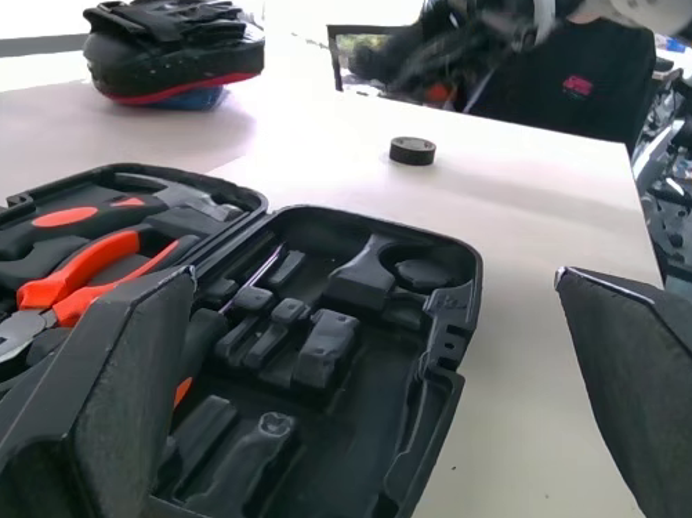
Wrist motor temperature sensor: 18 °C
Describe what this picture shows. An open black tool case with some tools in it sits on a pale table, with a small black roll and a black bag nearby and a person in dark clothing in the background.
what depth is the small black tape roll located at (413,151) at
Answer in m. Approx. 0.564 metres
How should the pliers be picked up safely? Grip them by their handles and keep clear of the metal jaws.
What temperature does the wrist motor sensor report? The wrist motor sensor reports 18 °C.
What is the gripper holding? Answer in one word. Nothing
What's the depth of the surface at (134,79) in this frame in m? Approx. 0.618 metres
